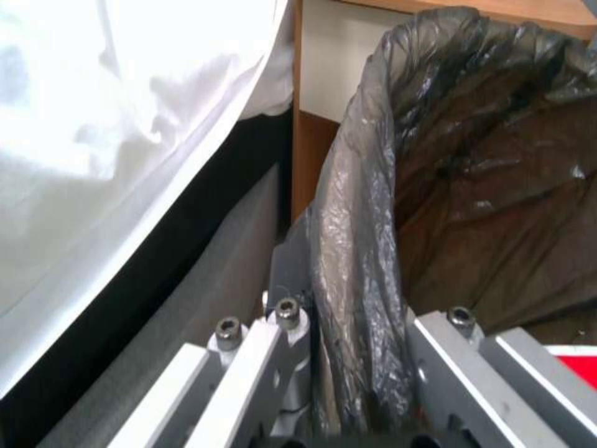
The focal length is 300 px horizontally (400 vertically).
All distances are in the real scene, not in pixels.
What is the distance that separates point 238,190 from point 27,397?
33.8cm

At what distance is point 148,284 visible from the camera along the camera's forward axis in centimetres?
38.6

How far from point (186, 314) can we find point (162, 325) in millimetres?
30

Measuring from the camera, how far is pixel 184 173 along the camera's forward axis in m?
0.235

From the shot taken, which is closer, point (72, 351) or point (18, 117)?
point (18, 117)

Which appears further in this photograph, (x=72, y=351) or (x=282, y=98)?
(x=282, y=98)

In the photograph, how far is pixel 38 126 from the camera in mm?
163

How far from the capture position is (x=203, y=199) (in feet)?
1.467

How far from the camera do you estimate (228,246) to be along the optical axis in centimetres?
49.7

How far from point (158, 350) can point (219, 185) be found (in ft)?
0.648

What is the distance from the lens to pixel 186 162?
234 millimetres

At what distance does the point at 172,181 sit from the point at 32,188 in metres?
0.083

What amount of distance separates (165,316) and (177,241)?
0.251ft

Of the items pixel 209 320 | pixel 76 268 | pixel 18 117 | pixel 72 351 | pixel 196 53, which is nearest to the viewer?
pixel 18 117

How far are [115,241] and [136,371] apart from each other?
194 millimetres

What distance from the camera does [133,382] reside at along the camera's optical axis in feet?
1.132

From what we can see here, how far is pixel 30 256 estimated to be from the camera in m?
0.173

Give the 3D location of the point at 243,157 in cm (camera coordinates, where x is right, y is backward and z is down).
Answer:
(-9.2, -51.5, -8.6)

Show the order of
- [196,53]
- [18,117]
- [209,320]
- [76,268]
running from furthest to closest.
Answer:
[209,320], [196,53], [76,268], [18,117]

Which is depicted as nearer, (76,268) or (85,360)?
(76,268)

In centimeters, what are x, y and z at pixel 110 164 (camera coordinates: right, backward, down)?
(-12.0, -19.4, -3.0)

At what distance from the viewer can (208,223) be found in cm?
47.8

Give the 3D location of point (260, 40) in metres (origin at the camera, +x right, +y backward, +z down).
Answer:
(-0.031, -0.245, -0.112)
